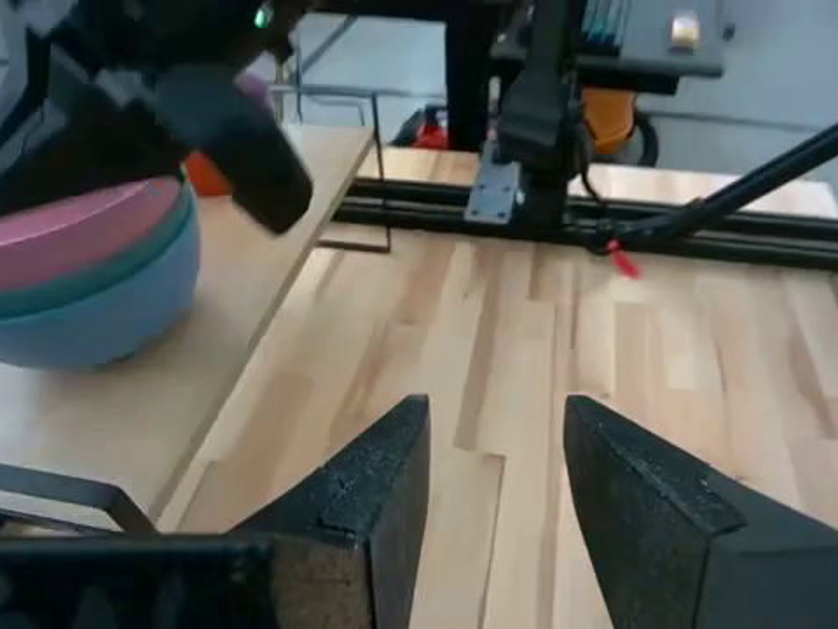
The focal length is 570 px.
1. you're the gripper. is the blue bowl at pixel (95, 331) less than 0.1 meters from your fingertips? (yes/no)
no
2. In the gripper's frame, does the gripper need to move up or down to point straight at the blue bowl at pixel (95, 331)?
down
